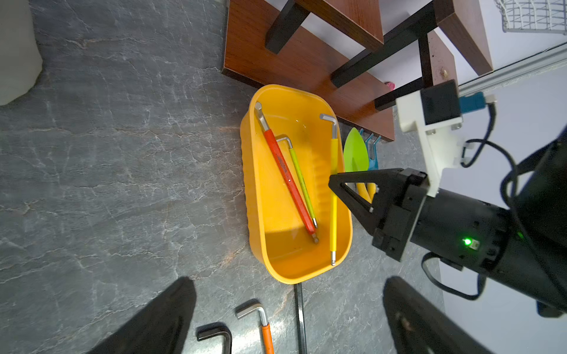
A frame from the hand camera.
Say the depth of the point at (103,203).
203 mm
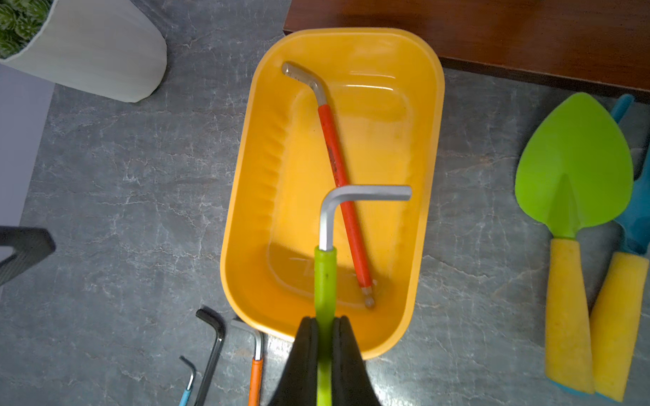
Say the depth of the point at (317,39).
209 mm
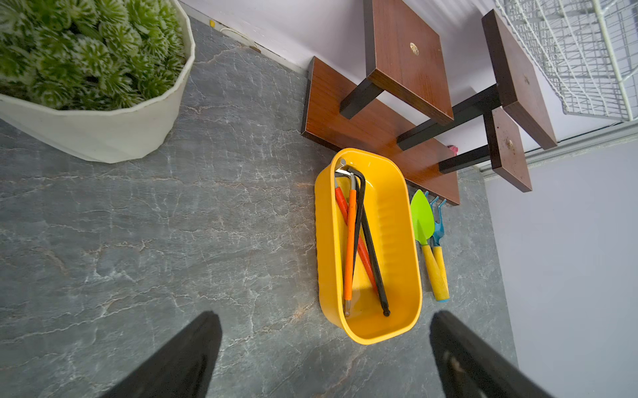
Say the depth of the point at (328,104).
392 mm
